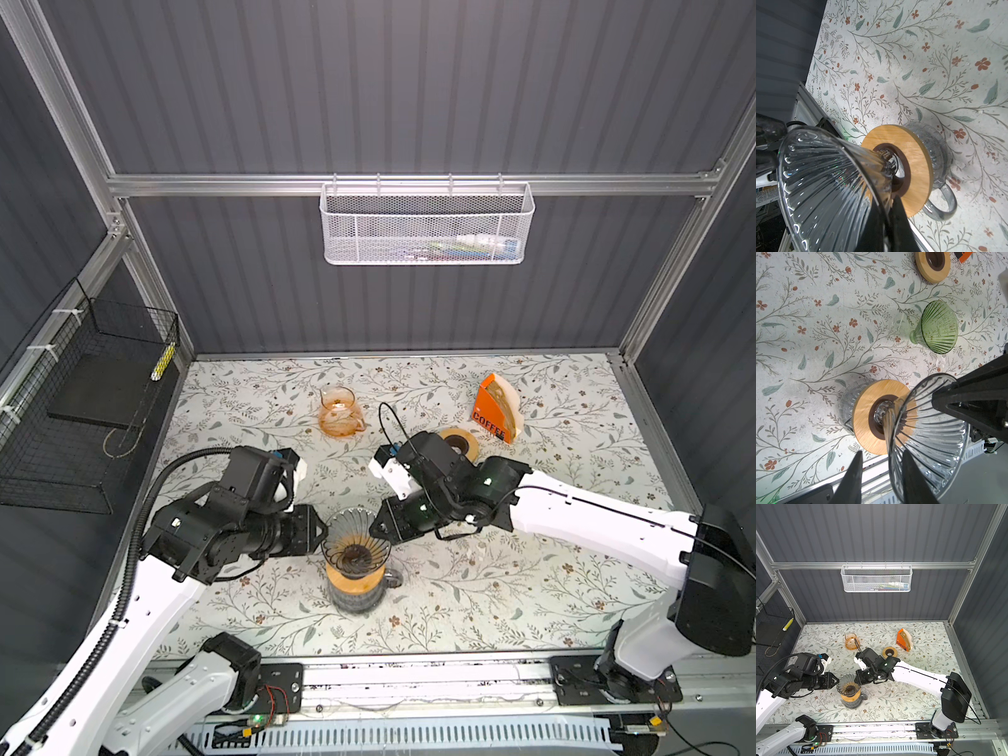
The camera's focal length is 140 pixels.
farther target (point 902,50, point 974,55) - point 902,50
which farther point 792,175 vs point 781,16 - point 781,16
lens-to-point 927,172 distance - 5.3 inches
nearer the camera, point 821,70 or point 966,19 - point 966,19
distance between point 927,172 and point 821,70 - 17.1 inches
distance between point 781,16 and point 974,55 - 19.7 inches
